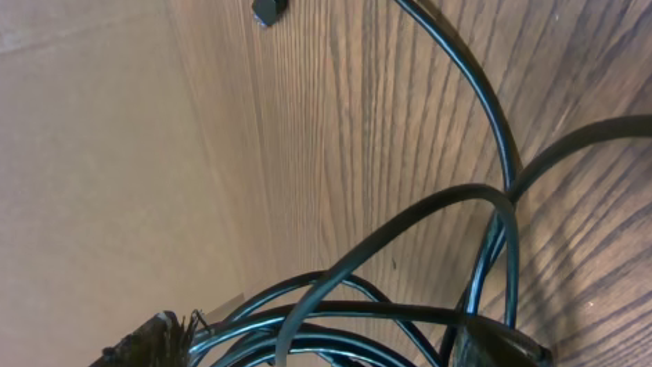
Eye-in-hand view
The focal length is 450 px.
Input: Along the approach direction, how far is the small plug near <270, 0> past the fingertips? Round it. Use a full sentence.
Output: Only counting the approach direction, the small plug near <270, 0> is forward of the fingertip plane by 19 centimeters.
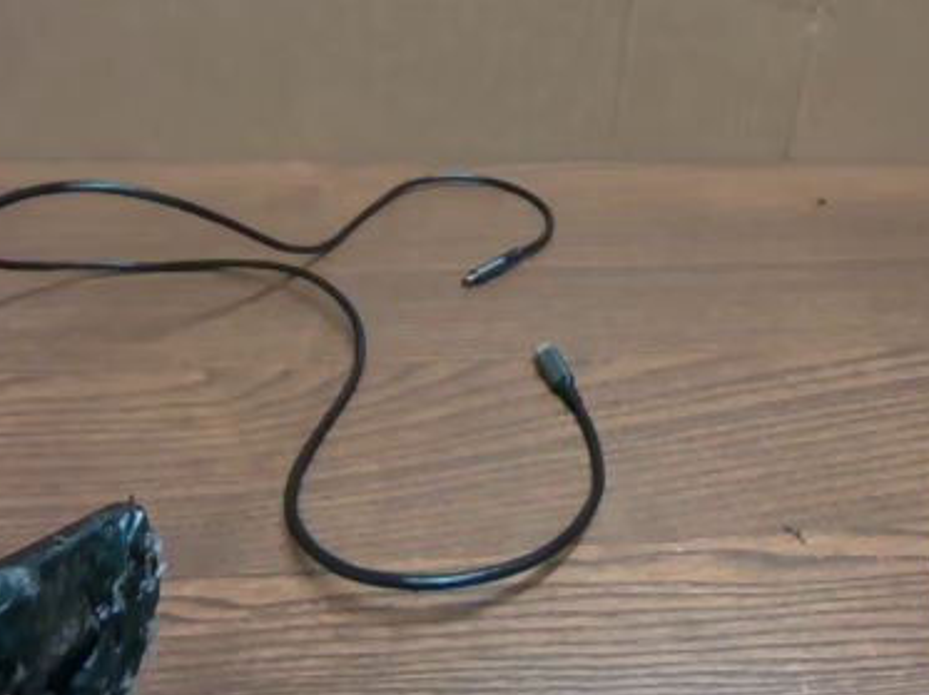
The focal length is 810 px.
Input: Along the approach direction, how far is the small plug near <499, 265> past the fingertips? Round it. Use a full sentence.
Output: Only counting the approach direction, the small plug near <499, 265> is forward of the fingertip plane by 36 centimeters.
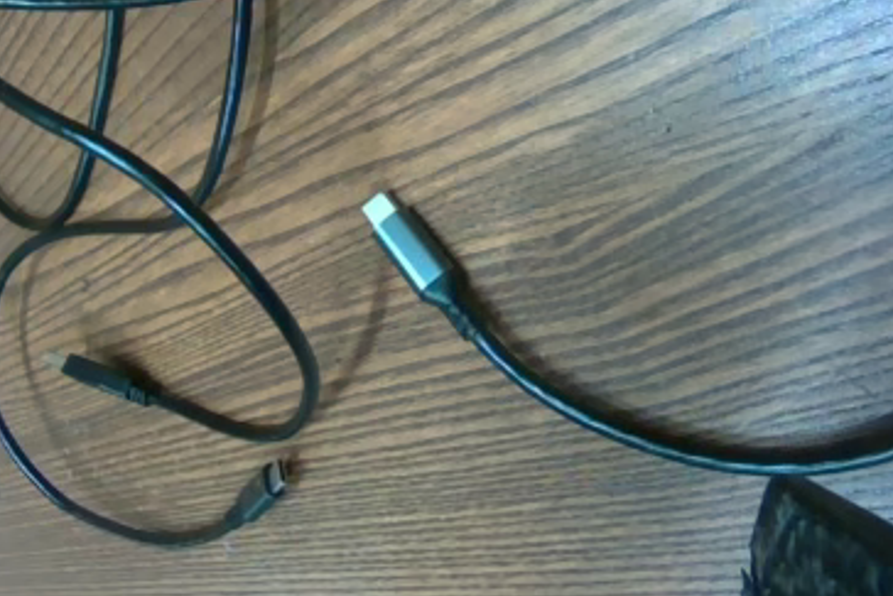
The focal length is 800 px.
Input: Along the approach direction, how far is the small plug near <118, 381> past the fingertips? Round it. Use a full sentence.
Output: Only counting the approach direction, the small plug near <118, 381> is forward of the fingertip plane by 16 centimeters.
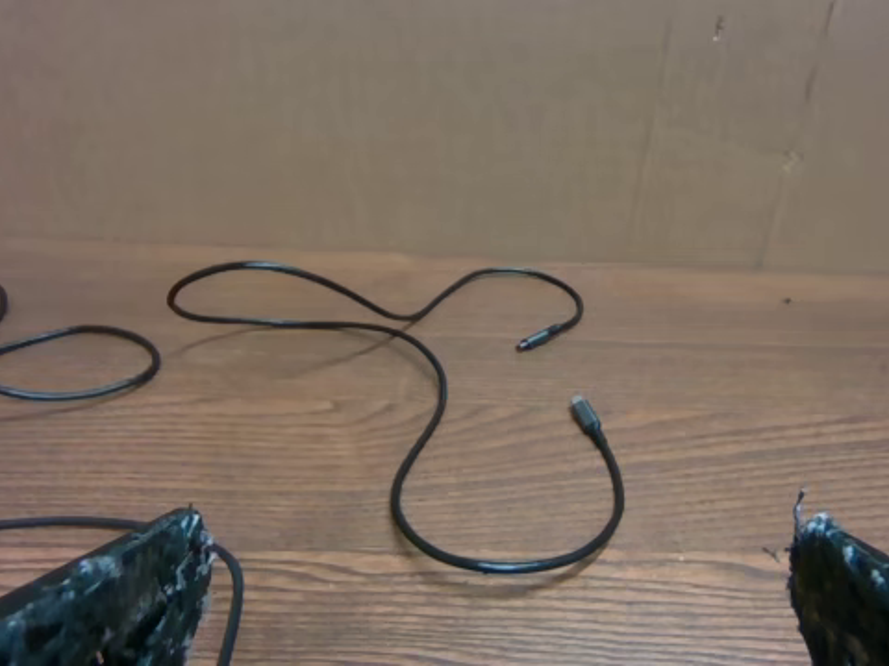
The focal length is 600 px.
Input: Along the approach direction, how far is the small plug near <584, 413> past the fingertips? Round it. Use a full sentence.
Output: Only counting the approach direction, the small plug near <584, 413> is forward of the fingertip plane by 26 centimeters.
